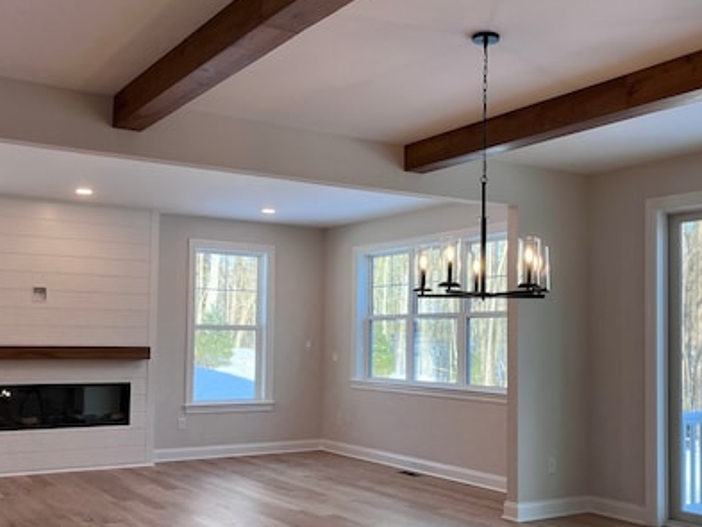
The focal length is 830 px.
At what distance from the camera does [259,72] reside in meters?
4.21

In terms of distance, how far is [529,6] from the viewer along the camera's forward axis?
131 inches

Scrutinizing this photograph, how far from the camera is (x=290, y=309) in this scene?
371 inches

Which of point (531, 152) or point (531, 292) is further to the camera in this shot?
point (531, 152)

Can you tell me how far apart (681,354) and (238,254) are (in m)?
5.05

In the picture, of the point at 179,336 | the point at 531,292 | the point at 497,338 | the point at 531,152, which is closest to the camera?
the point at 531,292

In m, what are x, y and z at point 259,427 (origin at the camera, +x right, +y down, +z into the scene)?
(-1.00, 1.82, 9.13)

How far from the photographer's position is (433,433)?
7827 mm

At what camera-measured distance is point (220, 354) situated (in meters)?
9.03

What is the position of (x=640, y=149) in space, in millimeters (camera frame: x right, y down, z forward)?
(1932, -762, 5483)

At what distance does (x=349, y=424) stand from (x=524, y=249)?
5.55m

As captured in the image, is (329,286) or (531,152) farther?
(329,286)

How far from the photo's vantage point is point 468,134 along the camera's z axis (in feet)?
16.9

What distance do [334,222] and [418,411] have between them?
7.81 ft

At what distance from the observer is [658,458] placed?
563 cm

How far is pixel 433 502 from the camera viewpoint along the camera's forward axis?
6435 millimetres

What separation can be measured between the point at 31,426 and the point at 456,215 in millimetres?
4433

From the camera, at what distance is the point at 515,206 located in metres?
6.01

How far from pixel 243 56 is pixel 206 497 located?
4252 mm

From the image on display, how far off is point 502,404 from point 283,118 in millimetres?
3368

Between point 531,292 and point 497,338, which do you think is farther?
point 497,338

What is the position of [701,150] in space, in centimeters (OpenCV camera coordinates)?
(234, -75, 548)

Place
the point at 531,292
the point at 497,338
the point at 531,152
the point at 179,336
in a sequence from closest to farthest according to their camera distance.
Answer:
the point at 531,292
the point at 531,152
the point at 497,338
the point at 179,336
